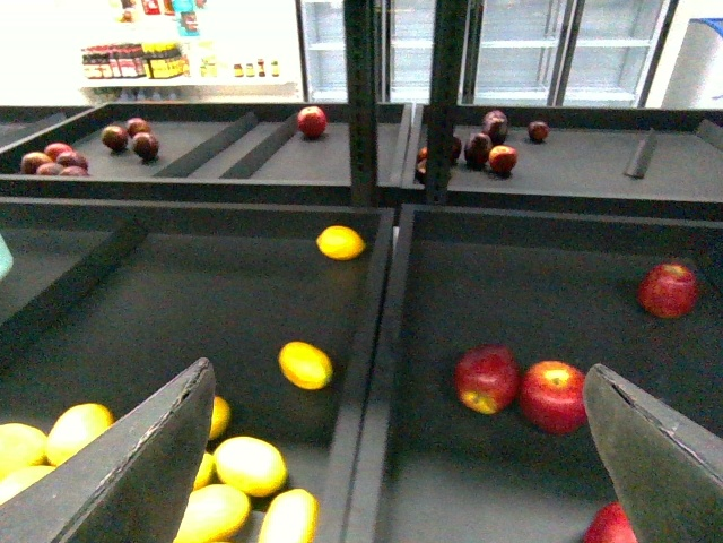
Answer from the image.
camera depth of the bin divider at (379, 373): 54.1 cm
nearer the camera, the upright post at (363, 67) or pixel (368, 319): pixel (368, 319)
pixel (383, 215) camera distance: 90.7 cm
